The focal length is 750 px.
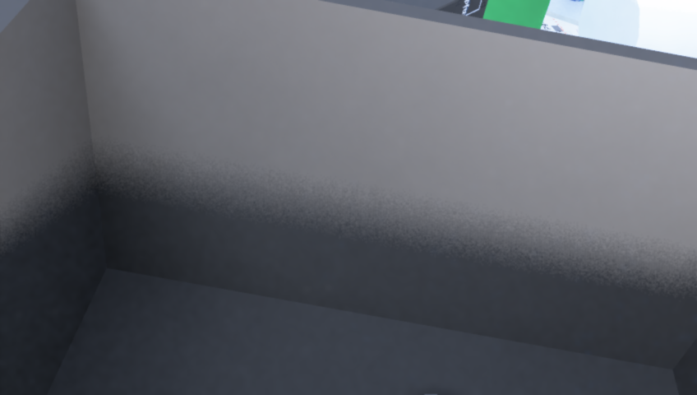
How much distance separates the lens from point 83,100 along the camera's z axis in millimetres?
395

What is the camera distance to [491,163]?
0.399 m

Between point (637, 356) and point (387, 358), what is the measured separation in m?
0.165

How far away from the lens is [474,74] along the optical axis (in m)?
0.364

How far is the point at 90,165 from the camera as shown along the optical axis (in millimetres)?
424

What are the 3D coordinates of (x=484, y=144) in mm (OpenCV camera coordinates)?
(71, -27, 391)

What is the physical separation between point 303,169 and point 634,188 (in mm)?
177

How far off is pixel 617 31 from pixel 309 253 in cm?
22.9

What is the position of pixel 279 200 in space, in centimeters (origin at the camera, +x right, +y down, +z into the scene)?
(-4.0, 0.2, 43.4)

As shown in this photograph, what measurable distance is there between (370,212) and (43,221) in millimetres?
174

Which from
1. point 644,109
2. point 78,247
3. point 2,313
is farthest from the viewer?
point 78,247

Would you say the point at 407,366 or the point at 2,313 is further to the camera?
the point at 407,366

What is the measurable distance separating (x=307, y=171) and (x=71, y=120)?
0.411 feet

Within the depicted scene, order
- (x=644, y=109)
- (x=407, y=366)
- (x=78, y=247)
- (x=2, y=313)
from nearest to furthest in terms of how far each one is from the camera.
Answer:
(x=2, y=313) → (x=644, y=109) → (x=78, y=247) → (x=407, y=366)

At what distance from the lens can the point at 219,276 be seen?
0.485 meters

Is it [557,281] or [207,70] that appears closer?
[207,70]

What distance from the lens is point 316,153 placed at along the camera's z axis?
40.8 centimetres

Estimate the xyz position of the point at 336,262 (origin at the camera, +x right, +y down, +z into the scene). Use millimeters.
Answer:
(-7, 40, 463)

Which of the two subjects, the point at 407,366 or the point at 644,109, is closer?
the point at 644,109

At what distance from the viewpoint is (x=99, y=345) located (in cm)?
44.9

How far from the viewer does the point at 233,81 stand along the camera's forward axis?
0.382 meters

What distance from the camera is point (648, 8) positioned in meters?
0.434

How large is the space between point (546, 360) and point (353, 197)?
17.5 centimetres
